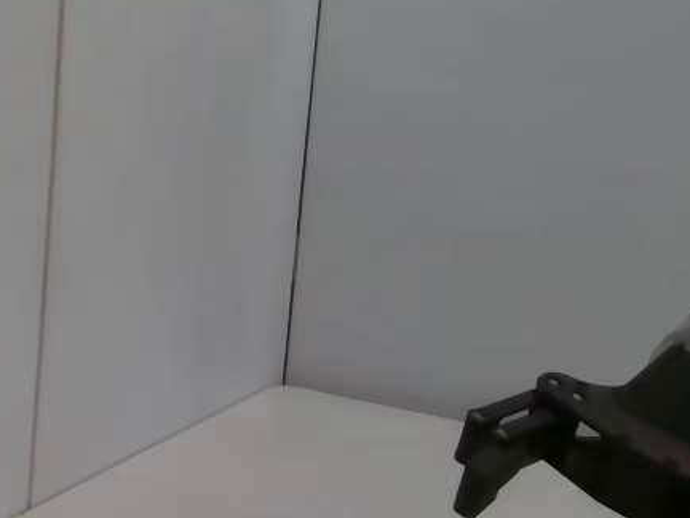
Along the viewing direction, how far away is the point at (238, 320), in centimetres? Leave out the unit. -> 83.8
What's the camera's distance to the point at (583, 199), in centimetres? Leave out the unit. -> 84.7
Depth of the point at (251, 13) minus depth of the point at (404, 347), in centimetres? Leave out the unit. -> -14.7
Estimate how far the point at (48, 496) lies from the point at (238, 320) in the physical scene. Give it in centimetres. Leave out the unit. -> 25.9
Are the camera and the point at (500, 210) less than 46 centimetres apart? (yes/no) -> no
